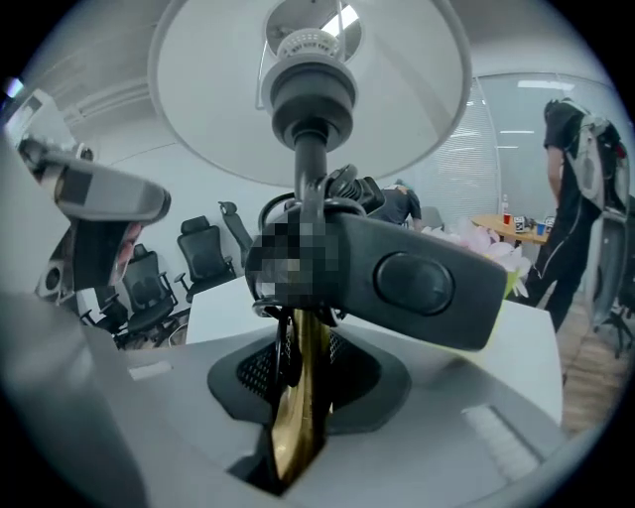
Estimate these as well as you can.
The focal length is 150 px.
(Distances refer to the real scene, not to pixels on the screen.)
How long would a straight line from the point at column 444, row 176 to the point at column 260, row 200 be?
231.8 cm.
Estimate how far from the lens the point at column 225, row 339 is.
26.9 cm.
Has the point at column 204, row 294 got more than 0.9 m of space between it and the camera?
No.
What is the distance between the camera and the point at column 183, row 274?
117.3 cm.
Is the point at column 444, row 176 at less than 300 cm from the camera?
Yes.
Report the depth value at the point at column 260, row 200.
185.8 cm.
